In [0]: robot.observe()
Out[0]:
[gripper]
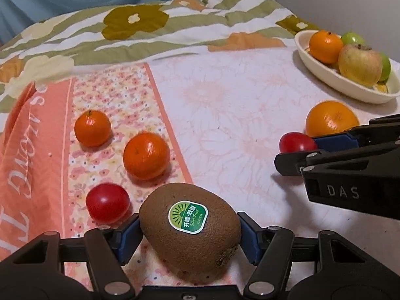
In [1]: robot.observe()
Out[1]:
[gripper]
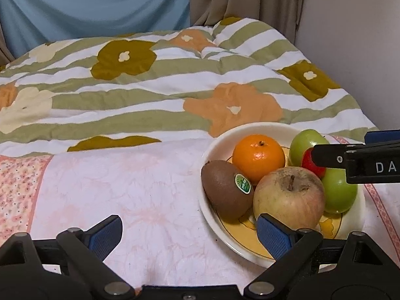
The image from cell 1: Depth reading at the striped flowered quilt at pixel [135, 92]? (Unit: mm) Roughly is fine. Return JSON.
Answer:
{"value_mm": 722}
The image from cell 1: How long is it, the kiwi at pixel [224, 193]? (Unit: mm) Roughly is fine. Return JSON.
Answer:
{"value_mm": 65}
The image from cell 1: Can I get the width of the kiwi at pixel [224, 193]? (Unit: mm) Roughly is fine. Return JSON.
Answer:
{"value_mm": 43}
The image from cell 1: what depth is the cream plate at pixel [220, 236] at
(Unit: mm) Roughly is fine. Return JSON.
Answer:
{"value_mm": 209}
